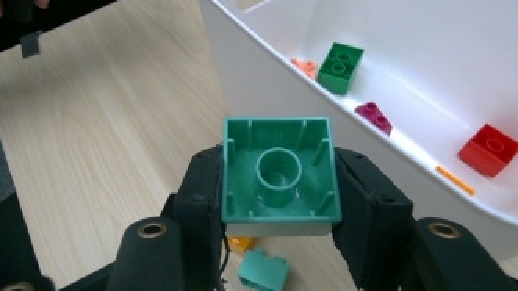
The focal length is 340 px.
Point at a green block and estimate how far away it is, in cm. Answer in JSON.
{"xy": [280, 193], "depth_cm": 9.1}
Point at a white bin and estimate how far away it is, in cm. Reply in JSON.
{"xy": [465, 30], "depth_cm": 26.9}
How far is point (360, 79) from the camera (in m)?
0.348
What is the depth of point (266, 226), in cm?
9.0
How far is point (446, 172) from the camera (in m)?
0.282
